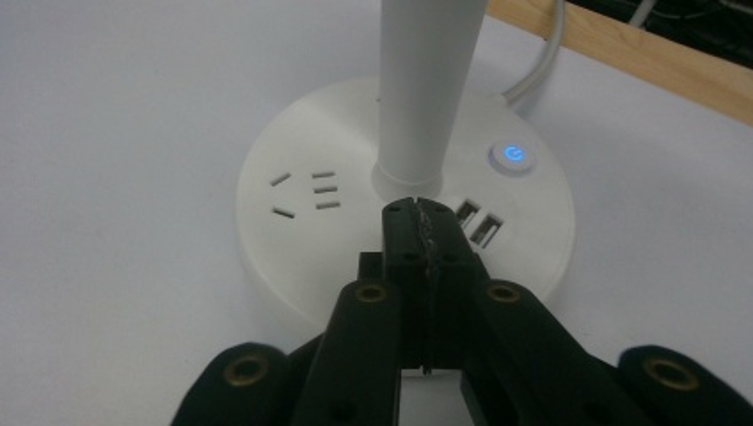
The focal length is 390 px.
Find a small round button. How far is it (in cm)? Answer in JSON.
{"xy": [510, 155], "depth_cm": 13.8}
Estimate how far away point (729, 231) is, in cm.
16.3
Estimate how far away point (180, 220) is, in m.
0.15
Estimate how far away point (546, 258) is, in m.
0.12
